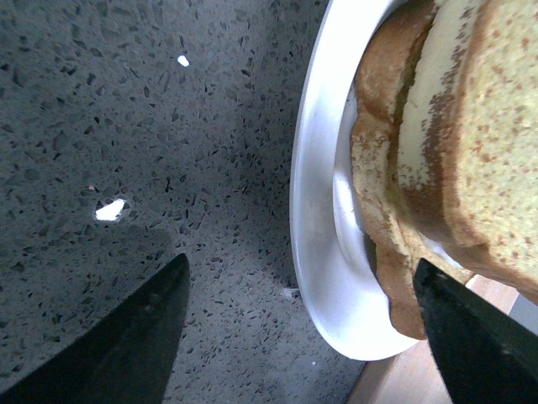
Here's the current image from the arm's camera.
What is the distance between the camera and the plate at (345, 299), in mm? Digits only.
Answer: 127
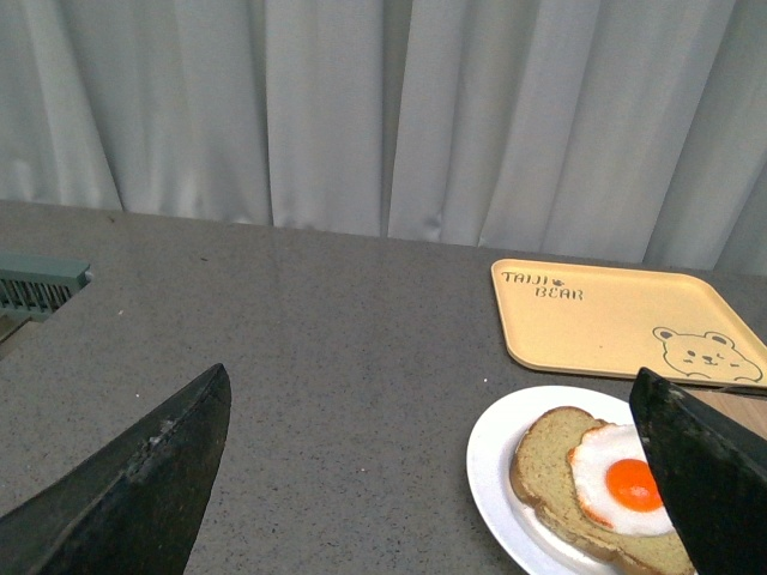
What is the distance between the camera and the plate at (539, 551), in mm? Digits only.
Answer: 330
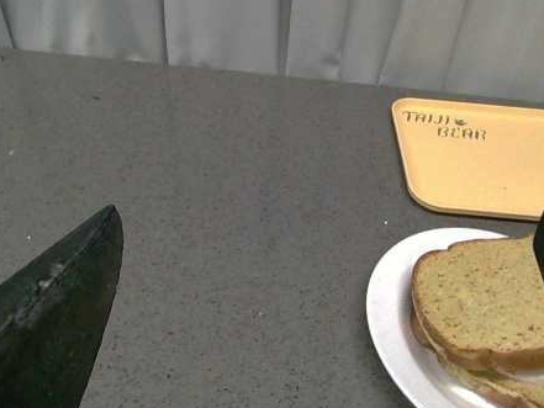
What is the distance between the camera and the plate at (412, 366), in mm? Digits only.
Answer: 345
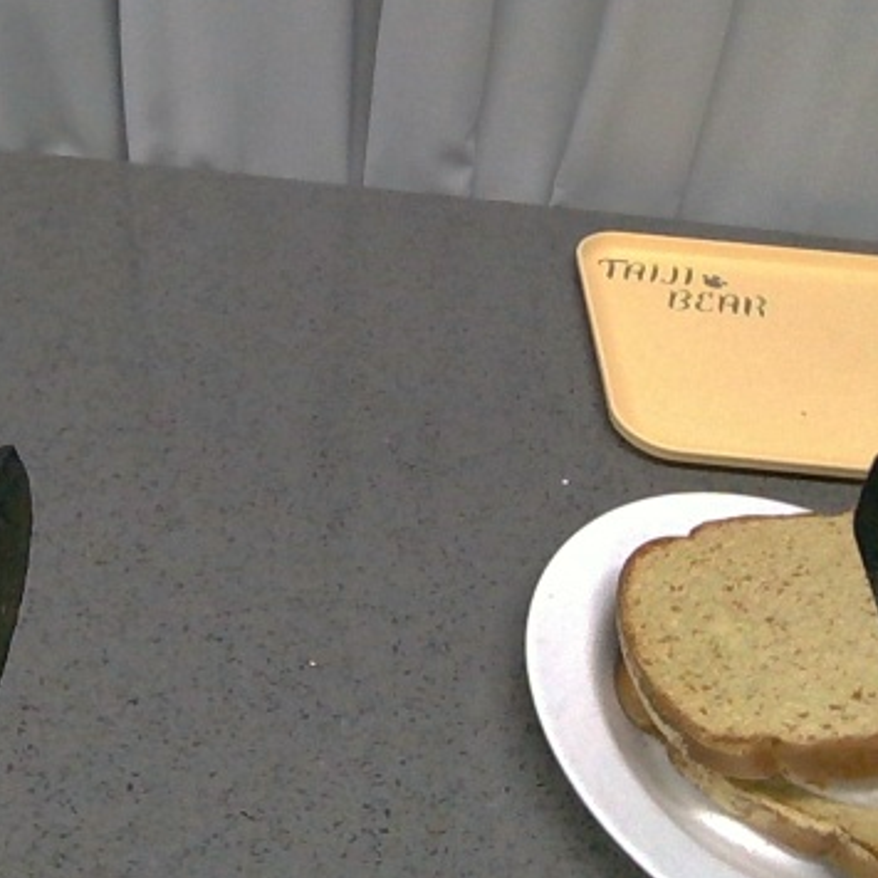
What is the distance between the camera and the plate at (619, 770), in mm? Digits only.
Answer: 345
